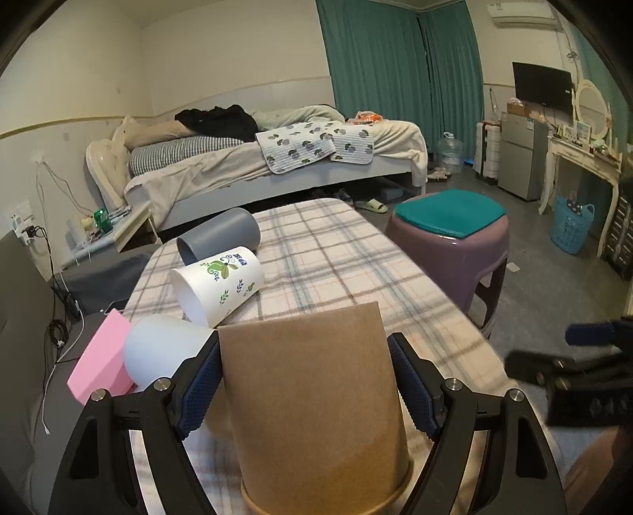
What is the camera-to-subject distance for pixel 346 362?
9.1cm

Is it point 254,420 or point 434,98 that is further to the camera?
point 434,98

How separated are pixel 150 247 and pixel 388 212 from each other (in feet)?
4.634

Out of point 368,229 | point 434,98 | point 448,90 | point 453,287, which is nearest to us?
point 368,229

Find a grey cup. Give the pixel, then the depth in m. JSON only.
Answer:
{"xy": [218, 239], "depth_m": 0.284}

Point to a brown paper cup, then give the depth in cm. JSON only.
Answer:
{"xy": [317, 400], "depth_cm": 8.4}

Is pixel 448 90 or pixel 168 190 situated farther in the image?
pixel 448 90

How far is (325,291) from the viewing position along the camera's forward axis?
0.255m

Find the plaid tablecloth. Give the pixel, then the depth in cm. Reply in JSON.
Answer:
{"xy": [328, 257], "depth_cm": 30.7}

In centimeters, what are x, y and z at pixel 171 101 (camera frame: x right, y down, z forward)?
(-151.4, -190.3, 190.8)

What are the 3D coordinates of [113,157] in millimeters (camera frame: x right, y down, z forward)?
(-1237, -727, 1060)

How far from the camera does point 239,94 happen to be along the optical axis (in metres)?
2.099

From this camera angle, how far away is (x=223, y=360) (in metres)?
0.096

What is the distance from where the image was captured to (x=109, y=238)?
73.1 cm

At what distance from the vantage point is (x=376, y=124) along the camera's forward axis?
4.308ft

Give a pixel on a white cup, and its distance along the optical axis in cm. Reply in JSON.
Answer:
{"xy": [158, 348], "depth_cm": 12.8}

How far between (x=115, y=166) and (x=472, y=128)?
3685mm

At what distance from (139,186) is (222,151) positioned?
538 millimetres

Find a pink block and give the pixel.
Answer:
(101, 368)

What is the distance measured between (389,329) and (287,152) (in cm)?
127.7

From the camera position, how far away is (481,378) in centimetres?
13.9

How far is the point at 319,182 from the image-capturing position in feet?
4.515

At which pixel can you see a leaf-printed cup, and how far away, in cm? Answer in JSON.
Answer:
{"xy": [218, 281], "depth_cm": 21.0}
